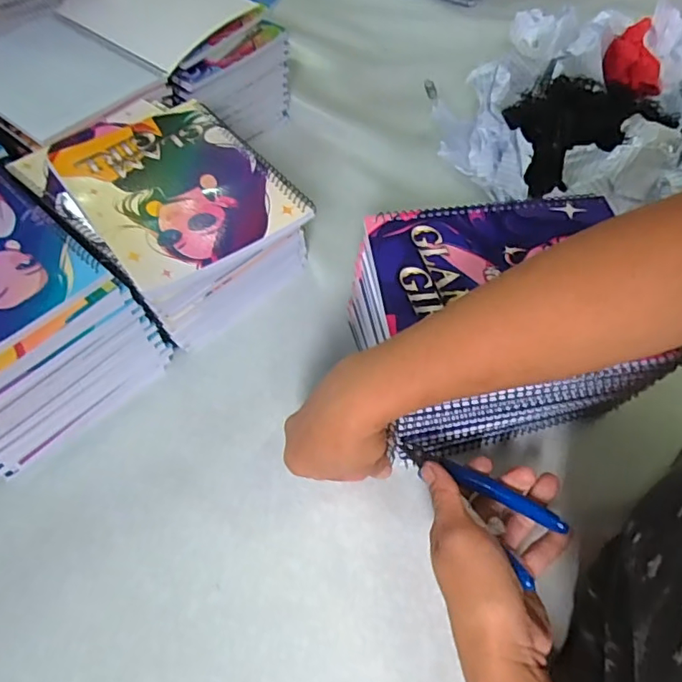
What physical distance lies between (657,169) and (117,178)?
49.3 cm

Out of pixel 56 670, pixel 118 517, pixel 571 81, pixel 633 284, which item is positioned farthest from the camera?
pixel 571 81

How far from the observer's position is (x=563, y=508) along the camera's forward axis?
15.77 inches

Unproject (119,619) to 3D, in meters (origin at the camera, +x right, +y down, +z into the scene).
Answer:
(-0.150, 0.188, 0.359)

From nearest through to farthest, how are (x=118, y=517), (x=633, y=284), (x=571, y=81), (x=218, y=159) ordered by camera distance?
(x=633, y=284), (x=118, y=517), (x=218, y=159), (x=571, y=81)

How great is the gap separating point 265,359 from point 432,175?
29.9cm

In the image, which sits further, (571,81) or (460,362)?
(571,81)

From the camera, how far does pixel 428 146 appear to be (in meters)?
0.64

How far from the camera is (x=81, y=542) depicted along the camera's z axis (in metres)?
0.39

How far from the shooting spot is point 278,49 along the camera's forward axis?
2.022 ft

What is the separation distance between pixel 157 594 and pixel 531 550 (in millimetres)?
257

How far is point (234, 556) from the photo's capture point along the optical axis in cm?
38.4

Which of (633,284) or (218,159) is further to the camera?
(218,159)

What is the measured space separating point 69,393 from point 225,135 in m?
0.26

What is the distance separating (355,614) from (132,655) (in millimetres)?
148

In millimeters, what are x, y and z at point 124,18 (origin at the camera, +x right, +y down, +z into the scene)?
(-251, -372, 613)

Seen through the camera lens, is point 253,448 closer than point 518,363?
No

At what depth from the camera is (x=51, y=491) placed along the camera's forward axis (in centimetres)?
40.9

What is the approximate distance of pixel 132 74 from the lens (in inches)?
22.07

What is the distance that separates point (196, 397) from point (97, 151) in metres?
0.23

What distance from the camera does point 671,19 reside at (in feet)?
1.96

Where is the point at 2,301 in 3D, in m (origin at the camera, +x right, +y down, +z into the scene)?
(-0.238, -0.028, 0.373)

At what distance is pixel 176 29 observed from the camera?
613mm
